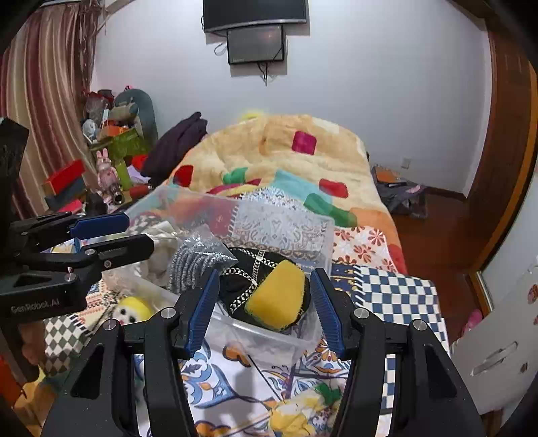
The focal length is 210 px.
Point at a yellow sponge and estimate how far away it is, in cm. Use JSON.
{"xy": [277, 297], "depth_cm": 15.6}
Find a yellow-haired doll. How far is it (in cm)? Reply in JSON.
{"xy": [133, 309], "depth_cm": 16.1}
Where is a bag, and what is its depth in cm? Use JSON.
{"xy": [191, 266], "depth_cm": 19.2}
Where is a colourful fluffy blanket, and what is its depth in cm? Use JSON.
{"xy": [296, 150], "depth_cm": 69.1}
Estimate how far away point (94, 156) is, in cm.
126.8
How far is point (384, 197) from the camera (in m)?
1.23
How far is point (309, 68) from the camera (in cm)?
111.9
